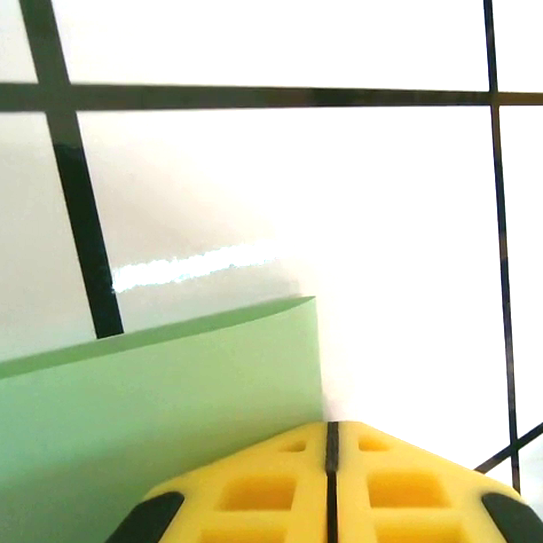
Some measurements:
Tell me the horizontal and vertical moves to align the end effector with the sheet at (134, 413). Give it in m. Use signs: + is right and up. (-0.031, 0.022)
